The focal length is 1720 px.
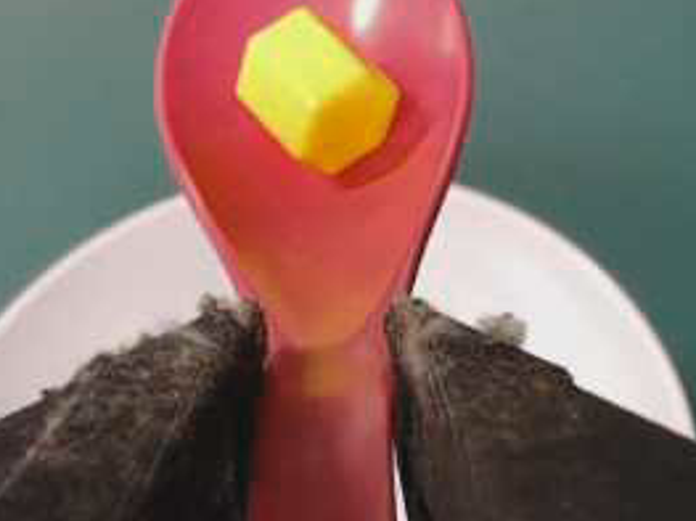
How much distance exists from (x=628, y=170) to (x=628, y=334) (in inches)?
4.56

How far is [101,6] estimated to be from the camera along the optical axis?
517 mm

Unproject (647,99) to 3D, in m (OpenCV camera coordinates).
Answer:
(0.082, -0.044, 0.473)

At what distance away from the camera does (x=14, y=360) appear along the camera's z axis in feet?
1.193

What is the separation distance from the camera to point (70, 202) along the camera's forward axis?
0.471 m

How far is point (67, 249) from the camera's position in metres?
0.460

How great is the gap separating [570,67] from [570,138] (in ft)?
0.089

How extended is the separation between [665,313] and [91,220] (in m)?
0.155

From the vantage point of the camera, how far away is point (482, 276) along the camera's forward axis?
1.241 ft

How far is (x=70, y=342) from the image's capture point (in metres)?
0.373

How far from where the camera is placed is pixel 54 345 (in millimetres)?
370

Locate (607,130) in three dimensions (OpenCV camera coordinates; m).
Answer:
(0.070, -0.035, 0.468)

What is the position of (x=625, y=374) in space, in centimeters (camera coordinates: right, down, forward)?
(5.7, 2.3, 35.3)

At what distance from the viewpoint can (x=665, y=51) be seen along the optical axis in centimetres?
48.4

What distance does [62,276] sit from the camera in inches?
14.49
